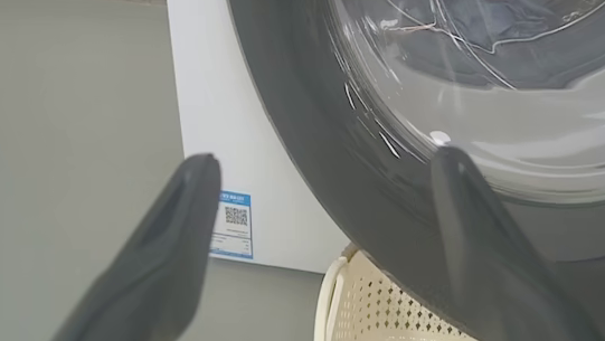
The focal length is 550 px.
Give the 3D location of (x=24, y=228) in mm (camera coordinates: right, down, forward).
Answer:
(-369, 76, 765)

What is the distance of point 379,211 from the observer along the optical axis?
1.425ft

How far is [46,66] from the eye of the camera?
107.6 centimetres

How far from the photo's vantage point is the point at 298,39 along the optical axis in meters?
0.47

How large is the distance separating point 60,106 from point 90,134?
0.353 ft

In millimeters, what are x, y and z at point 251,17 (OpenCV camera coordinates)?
(-43, -132, 463)

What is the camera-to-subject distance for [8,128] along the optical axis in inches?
36.84

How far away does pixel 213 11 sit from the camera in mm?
503

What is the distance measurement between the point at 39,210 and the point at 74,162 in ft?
0.35

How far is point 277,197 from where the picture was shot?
0.63 m

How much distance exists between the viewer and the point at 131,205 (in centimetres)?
80.3

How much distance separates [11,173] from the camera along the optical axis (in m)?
0.85

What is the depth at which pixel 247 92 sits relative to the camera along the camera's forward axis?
536mm

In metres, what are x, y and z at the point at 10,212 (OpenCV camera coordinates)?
(-0.399, 0.057, 0.787)
